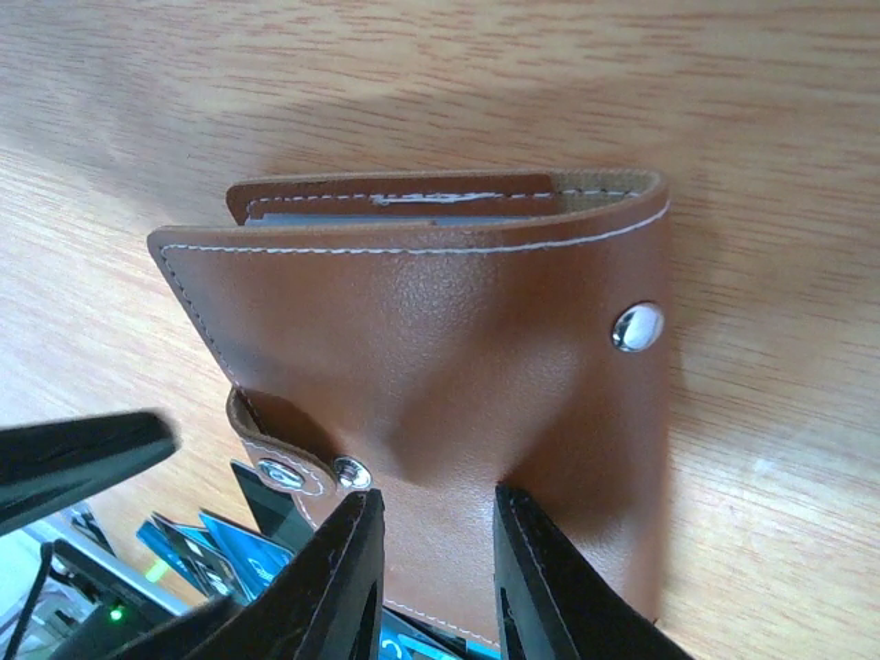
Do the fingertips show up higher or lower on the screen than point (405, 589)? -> higher
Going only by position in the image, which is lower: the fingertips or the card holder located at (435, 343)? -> the fingertips
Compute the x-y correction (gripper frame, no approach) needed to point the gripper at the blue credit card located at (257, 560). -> 7.4cm left and 11.0cm down
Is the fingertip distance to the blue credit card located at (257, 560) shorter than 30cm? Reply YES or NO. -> YES
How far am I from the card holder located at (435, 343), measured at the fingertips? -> 3.7cm
